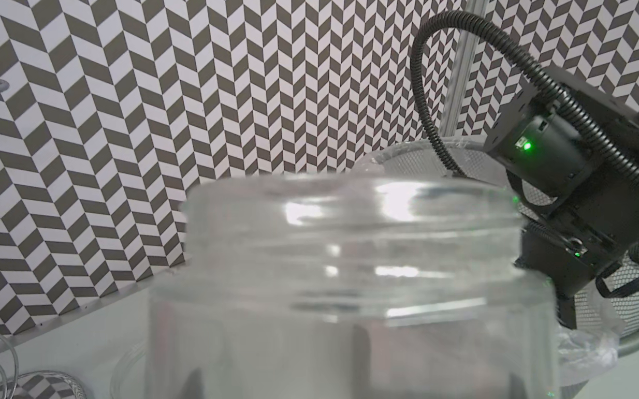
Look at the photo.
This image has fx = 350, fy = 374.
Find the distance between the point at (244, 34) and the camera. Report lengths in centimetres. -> The point at (244, 34) is at a depth of 45.5 centimetres.
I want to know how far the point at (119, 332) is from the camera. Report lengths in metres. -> The range from the camera to the point at (119, 332) is 0.469 metres.
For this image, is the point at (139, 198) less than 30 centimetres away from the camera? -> No
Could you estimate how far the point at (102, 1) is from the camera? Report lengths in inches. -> The point at (102, 1) sits 14.2 inches from the camera.
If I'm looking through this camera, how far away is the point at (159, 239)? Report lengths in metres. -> The distance between the lens and the point at (159, 239) is 0.521 metres.
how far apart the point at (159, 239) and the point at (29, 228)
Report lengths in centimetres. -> The straight-line distance between the point at (159, 239) and the point at (29, 228) is 14.9 centimetres.
